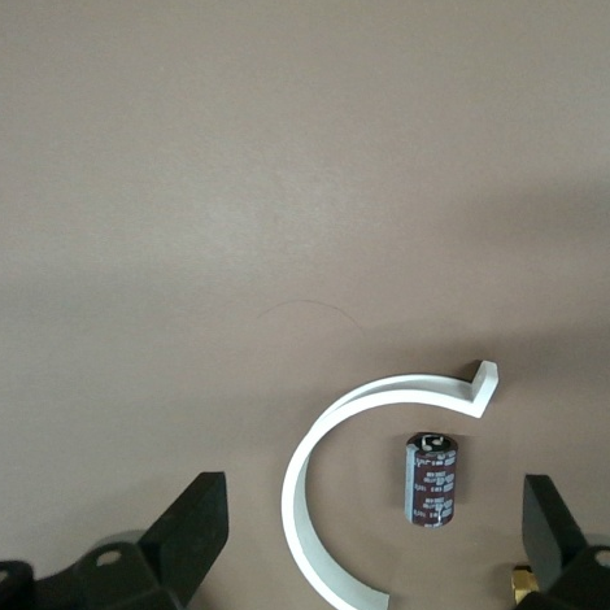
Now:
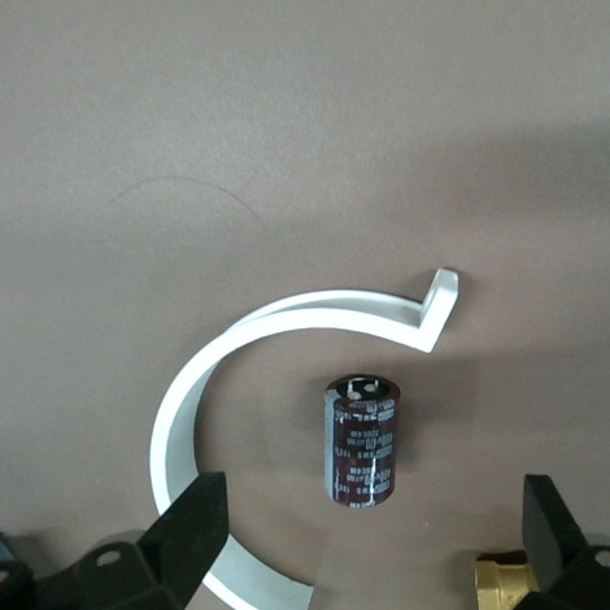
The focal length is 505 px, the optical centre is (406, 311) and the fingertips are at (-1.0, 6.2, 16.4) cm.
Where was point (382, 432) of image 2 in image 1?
[447, 473]
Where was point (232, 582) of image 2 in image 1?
[334, 589]
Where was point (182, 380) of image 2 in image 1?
[305, 444]
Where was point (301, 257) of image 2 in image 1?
[388, 352]
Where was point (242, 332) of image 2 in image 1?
[346, 407]
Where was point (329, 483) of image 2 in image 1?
[409, 510]
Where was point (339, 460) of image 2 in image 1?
[417, 493]
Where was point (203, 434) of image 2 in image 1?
[315, 480]
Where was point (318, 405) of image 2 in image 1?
[398, 455]
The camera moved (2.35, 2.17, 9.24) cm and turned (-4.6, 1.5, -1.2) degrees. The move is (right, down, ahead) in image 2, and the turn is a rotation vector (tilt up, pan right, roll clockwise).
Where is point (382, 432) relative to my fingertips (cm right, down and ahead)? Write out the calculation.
Same point in image 1: (447, 473)
Lens distortion: small
With the camera's turn undone = (447, 473) rotated by (4.6, -1.5, 1.2) degrees = (430, 430)
Parallax in x = 430 - 382 = 48 px
Pixels from centre = 430 - 406 = 24 px
Depth = (focal length * move right - pixels from centre * move ahead) / parallax = (505 * 2.35 - 24 * 9.24) / 48 = (1186.75 - 221.76) / 48 = 964.99 / 48 = 20.1 cm
Right of the camera = (x - centre x) * depth / focal length = (382 - 406) * 20.1 / 505 = -1.0 cm
Down from the camera = (y - centre y) * depth / focal length = (432 - 311) * 20.1 / 505 = 4.8 cm
From the fingertips = (right, down, depth) - fingertips = (-1.0, 4.8, 20.1) - (-1.0, 6.2, 16.4) = (0.0, -1.4, 3.7) cm
Is that point where the fingertips would close? no
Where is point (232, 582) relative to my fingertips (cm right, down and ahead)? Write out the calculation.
Same point in image 1: (334, 589)
Lens distortion: small
With the camera's turn undone = (334, 589) rotated by (4.6, -1.5, 1.2) degrees = (318, 538)
Parallax in x = 318 - 232 = 86 px
Pixels from centre = 318 - 406 = -88 px
Depth = (focal length * move right - pixels from centre * move ahead) / parallax = (505 * 2.35 - (-88) * 9.24) / 86 = (1186.75 - (-813.12)) / 86 = 1999.87 / 86 = 23.3 cm
Right of the camera = (x - centre x) * depth / focal length = (232 - 406) * 23.3 / 505 = -8.0 cm
Down from the camera = (y - centre y) * depth / focal length = (582 - 311) * 23.3 / 505 = 12.5 cm
From the fingertips = (right, down, depth) - fingertips = (-8.0, 12.5, 23.3) - (-1.0, 6.2, 16.4) = (-7.0, 6.3, 6.9) cm
Is that point where the fingertips would close? no
